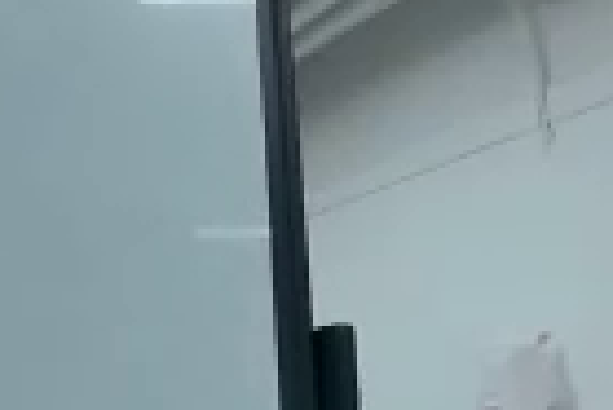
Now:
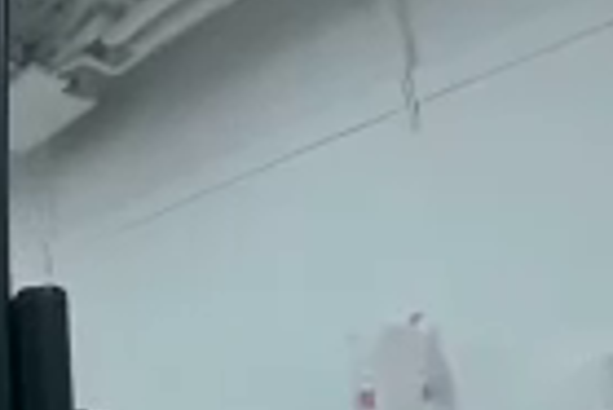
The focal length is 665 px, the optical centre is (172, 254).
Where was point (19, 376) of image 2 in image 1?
[320, 386]
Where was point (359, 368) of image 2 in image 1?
[486, 385]
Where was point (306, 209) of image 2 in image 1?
[436, 225]
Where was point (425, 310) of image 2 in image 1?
[553, 331]
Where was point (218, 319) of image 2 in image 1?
hidden
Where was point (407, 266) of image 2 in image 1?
[537, 286]
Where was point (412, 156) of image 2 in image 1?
[544, 176]
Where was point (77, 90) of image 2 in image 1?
hidden
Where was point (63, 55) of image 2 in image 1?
hidden
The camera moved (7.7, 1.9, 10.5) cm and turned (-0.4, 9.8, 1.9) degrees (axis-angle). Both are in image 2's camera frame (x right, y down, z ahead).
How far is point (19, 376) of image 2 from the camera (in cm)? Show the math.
In image 1: (320, 386)
Lens distortion: small
Without the rotation = (320, 386) rotated by (0.4, -9.8, -1.9) degrees = (208, 375)
Shift in x = 208 - 19 = 189 px
Pixels from centre = 208 - 172 = 36 px
Depth = (focal length · move right - pixels from centre · move ahead) / shift = (665 · 7.7 - 36 · 10.5) / 189 = (5120.5 - 378) / 189 = 4742.5 / 189 = 25.1 cm
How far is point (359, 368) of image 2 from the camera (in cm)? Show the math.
In image 1: (486, 385)
Lens distortion: too large to triangulate
Depth ≈ 232.0 cm
